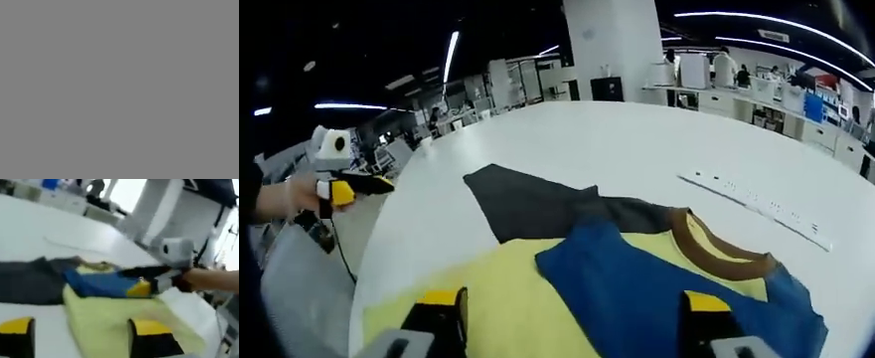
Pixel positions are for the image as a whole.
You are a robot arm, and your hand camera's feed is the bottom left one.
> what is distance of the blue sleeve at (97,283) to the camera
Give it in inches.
Around 16.4 in.
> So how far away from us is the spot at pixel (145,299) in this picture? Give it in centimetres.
Estimated at 48.2 cm.
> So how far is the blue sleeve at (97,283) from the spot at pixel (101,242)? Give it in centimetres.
Around 41.9 cm.
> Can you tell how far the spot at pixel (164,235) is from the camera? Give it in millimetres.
The depth is 5031 mm.
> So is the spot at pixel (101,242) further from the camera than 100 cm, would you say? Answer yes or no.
No
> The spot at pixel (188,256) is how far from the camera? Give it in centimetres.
Approximately 35.6 cm.
